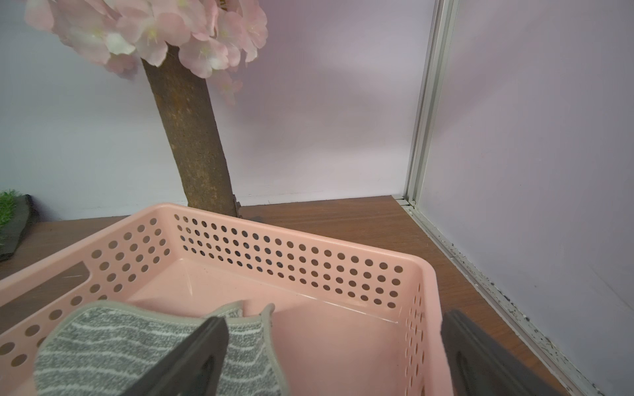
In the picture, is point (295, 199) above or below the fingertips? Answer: above
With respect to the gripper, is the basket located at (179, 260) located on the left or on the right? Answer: left
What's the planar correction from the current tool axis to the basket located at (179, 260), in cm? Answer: left: 20.3cm; down: 12.3cm
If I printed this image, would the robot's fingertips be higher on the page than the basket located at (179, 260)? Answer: no
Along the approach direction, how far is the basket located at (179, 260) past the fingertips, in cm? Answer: around 17.8cm
